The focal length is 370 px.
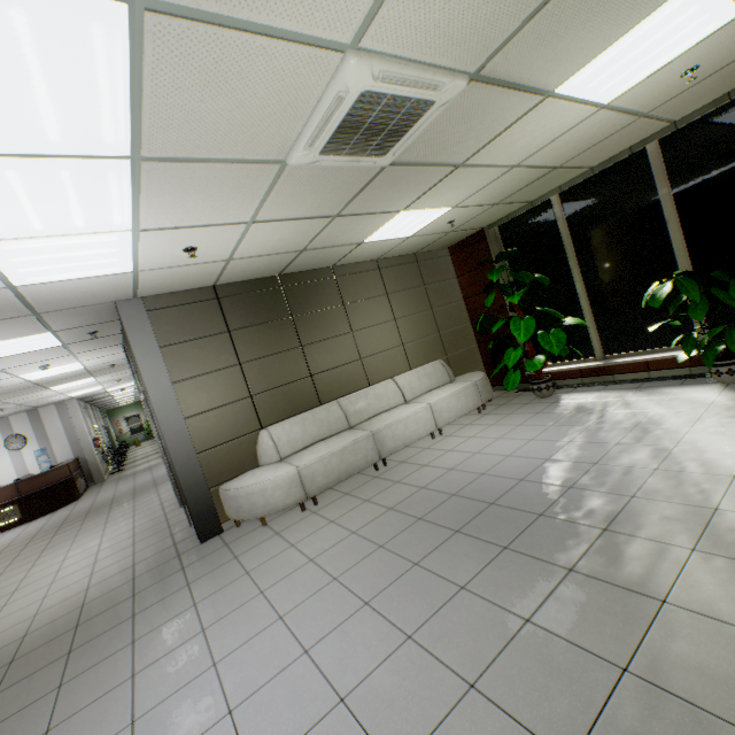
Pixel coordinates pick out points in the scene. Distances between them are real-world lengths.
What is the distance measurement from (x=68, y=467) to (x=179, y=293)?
33.6 ft

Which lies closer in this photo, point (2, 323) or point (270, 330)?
point (2, 323)

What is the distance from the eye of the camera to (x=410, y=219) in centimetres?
517

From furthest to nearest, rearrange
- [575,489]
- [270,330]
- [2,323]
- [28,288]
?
[270,330]
[2,323]
[28,288]
[575,489]

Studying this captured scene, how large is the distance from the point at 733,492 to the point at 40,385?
481 inches

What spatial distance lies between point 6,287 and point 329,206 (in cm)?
310

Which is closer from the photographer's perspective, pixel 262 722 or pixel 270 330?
pixel 262 722

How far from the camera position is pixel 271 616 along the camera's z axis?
288 cm

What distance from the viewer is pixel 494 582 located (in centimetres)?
248

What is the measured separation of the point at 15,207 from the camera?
232cm

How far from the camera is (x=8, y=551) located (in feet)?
25.2

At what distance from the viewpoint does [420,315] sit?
24.1 feet

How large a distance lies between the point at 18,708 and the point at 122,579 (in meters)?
1.75

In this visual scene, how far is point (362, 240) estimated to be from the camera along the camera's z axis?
5418mm

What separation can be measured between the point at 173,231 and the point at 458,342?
5866 mm

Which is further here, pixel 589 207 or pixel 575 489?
pixel 589 207

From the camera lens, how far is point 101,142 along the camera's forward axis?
2023 mm

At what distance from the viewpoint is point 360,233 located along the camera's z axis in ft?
16.6

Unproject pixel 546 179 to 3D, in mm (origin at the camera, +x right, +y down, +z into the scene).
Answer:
(2589, -2722, 5328)

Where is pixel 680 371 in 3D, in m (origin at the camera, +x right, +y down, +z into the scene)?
(4.53, 0.06, 5.32)

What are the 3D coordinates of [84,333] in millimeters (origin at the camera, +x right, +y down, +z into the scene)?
(-4324, -517, 5613)

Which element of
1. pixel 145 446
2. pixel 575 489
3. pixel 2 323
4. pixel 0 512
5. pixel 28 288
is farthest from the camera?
pixel 145 446

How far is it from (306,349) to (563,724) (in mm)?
5066
